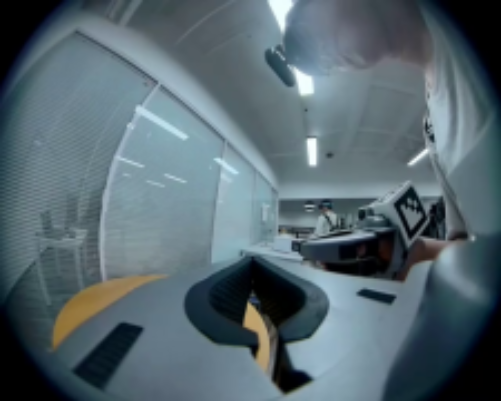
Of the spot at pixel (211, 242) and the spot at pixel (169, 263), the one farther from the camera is the spot at pixel (211, 242).
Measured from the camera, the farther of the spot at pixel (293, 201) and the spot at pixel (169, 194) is the spot at pixel (293, 201).
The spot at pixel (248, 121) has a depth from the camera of 2.3 meters.
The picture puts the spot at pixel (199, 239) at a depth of 1.3 meters.
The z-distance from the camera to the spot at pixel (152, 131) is 0.8 meters.
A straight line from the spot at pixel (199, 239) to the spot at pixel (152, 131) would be 1.2 meters long.
